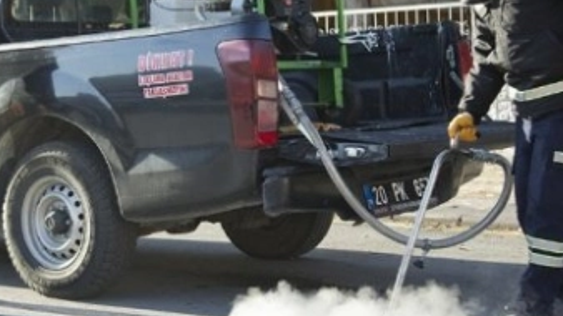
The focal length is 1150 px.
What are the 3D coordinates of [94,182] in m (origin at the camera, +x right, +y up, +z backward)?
(-0.91, -0.12, -5.56)

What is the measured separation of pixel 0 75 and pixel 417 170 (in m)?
2.19

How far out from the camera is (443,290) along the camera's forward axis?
6.00m

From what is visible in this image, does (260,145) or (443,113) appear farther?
(443,113)

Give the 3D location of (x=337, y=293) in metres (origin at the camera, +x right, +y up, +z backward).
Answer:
(0.28, -0.68, -5.91)

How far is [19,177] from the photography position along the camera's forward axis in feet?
19.2

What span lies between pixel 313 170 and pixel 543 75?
107cm

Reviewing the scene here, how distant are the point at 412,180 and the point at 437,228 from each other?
10.6 feet

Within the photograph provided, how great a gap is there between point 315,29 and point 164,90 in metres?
1.18

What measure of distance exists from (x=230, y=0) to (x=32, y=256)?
5.63 feet

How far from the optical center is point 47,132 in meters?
5.88

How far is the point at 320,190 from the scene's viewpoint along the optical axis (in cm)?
525

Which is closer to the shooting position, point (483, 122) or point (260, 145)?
point (260, 145)

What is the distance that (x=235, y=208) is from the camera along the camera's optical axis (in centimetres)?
528

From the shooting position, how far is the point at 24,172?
5818mm

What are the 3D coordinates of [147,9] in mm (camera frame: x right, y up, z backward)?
(-809, 901, -6908)

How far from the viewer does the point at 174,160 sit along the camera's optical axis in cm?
529

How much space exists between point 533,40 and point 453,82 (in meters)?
1.40

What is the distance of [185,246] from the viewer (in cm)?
793

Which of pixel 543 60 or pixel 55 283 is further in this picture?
pixel 55 283

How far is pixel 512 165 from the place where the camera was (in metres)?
5.35
